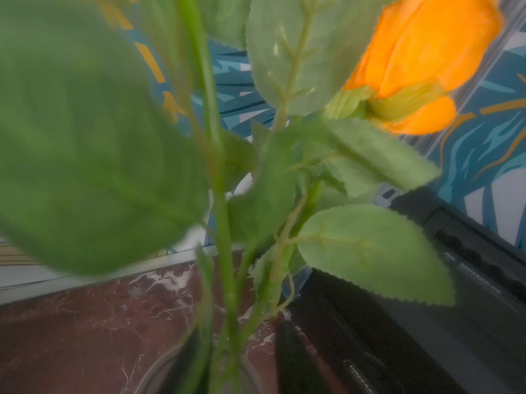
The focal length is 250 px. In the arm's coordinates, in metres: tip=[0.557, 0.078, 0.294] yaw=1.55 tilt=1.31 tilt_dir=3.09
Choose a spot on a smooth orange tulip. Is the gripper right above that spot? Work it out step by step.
Smooth orange tulip: pixel (436, 31)
Going straight down, the gripper lands at: (241, 338)
Gap right in the picture ≈ 0.060 m
Gap up in the picture ≈ 0.063 m
Picture right, in the arm's axes = (cos(yaw), sin(yaw)) = (cos(1.55), sin(1.55)) = (0.021, 1.000)
Picture up, in the arm's axes = (-sin(yaw), cos(yaw)) = (-1.000, 0.021)
Move = gap right * picture right + gap up * picture up = 0.060 * (0.021, 1.000) + 0.063 * (-1.000, 0.021) = (-0.062, 0.061) m
New position = tip + move = (0.557, 0.078) + (-0.062, 0.061) = (0.495, 0.139) m
Distance to move = sqrt((-0.062)^2 + 0.061^2) = 0.087 m
Lined up (within 0.02 m)? 0.087 >= 0.02, so no
